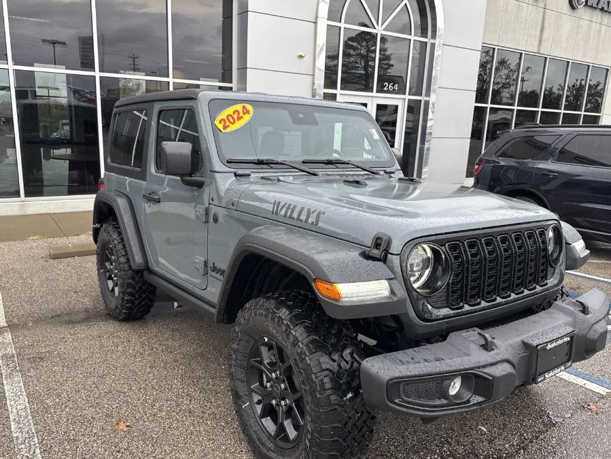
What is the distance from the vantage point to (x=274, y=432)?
253 cm

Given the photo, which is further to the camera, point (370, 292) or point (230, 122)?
point (230, 122)

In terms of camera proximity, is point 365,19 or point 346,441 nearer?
point 346,441

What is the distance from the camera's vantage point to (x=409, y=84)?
12301mm

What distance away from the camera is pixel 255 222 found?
287 cm

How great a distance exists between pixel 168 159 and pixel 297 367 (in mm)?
1528

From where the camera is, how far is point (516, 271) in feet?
8.55

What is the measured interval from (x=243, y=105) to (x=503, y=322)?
86.1 inches

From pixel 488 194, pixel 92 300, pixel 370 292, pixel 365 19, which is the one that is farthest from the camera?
pixel 365 19

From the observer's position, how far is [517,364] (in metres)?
2.25

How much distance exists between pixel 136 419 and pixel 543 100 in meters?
17.0

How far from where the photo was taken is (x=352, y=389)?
2185 millimetres

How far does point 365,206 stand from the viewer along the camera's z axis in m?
2.60

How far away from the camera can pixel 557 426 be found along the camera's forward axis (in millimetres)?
3101

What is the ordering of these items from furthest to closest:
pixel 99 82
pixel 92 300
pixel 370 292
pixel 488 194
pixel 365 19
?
pixel 365 19 > pixel 99 82 > pixel 92 300 > pixel 488 194 > pixel 370 292

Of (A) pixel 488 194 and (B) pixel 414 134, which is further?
(B) pixel 414 134

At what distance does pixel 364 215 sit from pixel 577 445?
6.40 feet

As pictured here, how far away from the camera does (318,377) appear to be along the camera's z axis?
2.16m

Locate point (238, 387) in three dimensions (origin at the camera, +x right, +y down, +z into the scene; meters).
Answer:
(-0.37, 0.88, 2.71)

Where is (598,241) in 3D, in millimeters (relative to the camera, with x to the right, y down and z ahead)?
(4099, 164, 6973)

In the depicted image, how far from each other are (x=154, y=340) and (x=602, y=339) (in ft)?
10.7

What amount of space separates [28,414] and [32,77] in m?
7.70

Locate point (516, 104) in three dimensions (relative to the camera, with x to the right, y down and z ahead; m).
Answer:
(6.60, -3.91, 15.69)
